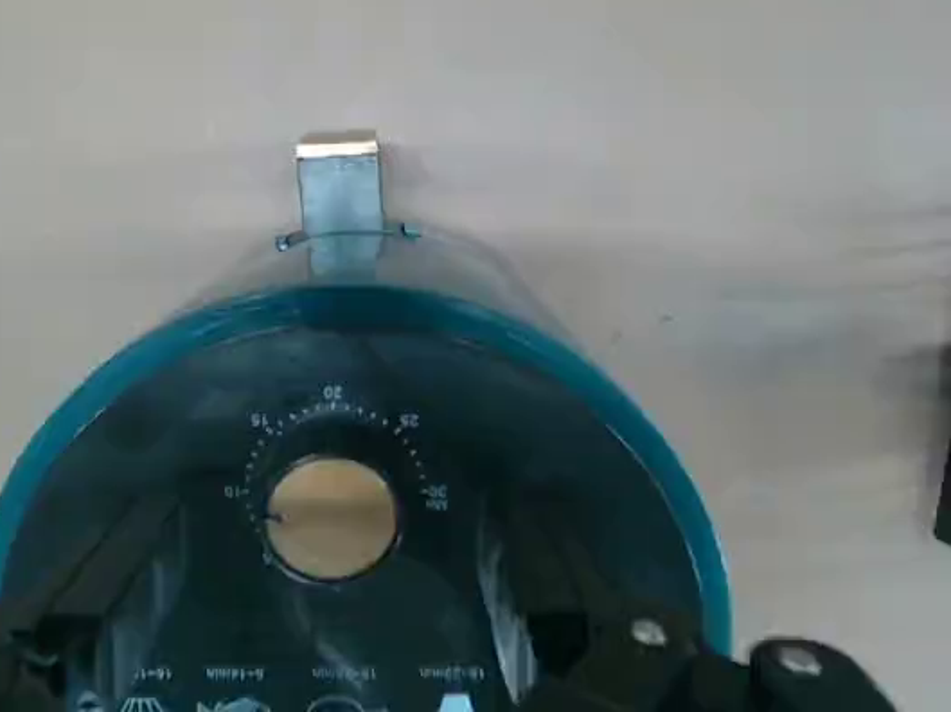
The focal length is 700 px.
1. Before the grasp: does the small tan knob fit within a 1 centimetre grip aperture? (Y/N)
N
2. How far is the small tan knob from where the picture was taken?
roughly 16.0 centimetres
3. So how far away from us is the handle in this picture?
roughly 29.5 centimetres
